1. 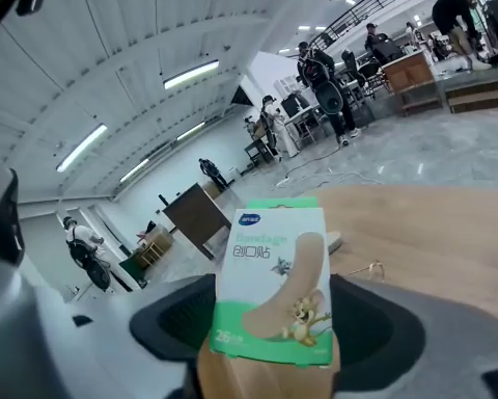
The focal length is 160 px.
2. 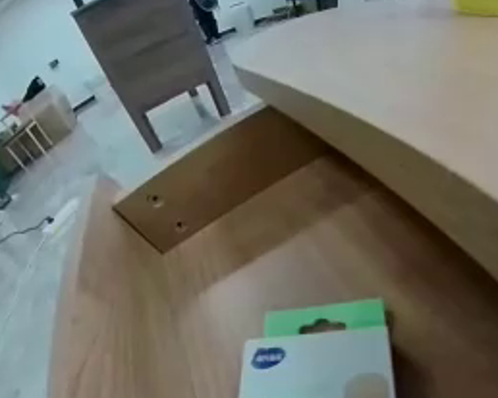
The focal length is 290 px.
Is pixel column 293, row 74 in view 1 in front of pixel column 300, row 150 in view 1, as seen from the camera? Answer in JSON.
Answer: {"estimate": false}
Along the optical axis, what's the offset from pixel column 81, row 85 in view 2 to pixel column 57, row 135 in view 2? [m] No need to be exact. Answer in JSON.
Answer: {"estimate_m": -1.8}
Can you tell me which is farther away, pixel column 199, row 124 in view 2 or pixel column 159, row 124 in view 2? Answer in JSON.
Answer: {"estimate": "pixel column 159, row 124 in view 2"}
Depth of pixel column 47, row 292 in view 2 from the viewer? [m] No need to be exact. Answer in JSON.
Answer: {"estimate_m": 1.0}
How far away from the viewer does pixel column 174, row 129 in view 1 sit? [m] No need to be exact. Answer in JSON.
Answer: {"estimate_m": 4.9}
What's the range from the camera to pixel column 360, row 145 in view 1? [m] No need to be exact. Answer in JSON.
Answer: {"estimate_m": 1.7}
